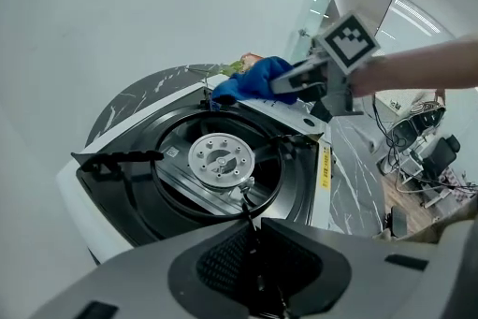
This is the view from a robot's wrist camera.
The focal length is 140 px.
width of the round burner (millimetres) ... 67
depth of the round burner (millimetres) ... 140
